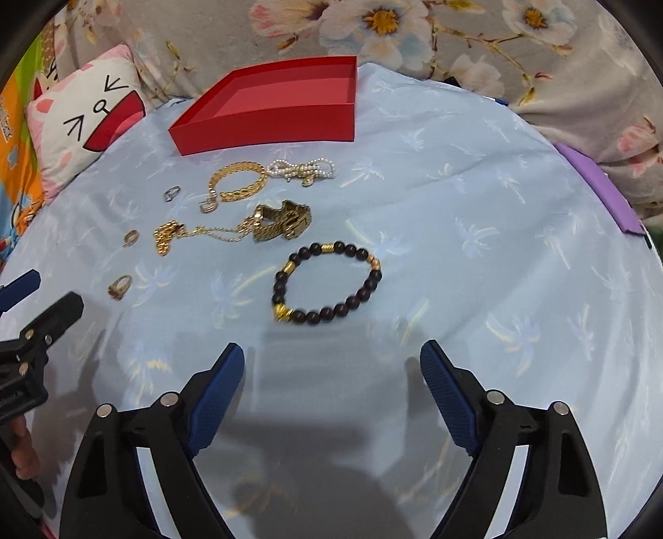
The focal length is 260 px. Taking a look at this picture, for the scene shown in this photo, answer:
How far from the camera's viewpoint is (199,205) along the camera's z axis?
0.686 feet

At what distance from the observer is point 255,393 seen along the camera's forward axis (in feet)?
0.392

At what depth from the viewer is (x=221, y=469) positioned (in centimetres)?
9.4

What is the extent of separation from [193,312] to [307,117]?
0.223 m

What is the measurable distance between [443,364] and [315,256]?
10.8 cm

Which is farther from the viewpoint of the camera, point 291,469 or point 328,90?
point 328,90

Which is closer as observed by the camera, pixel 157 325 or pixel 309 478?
pixel 309 478

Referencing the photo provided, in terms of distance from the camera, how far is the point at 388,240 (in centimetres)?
17.7

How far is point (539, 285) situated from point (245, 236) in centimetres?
23.0

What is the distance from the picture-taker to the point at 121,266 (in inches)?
6.75

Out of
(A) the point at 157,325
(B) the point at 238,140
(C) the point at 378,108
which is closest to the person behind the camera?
(A) the point at 157,325

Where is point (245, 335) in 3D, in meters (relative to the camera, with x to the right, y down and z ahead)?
(-0.050, 0.032, 0.139)

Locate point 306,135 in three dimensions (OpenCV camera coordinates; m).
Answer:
(-0.030, -0.162, 0.258)

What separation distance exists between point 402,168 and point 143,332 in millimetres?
264

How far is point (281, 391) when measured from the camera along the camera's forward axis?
0.121m

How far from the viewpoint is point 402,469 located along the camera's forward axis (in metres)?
0.095

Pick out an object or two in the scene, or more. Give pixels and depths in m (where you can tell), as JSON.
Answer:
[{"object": "pale blue bedspread", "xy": [456, 207], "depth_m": 0.198}, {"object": "empty red box", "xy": [269, 108]}, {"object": "dark beaded bracelet", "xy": [327, 286]}]

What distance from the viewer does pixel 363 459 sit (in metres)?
0.099
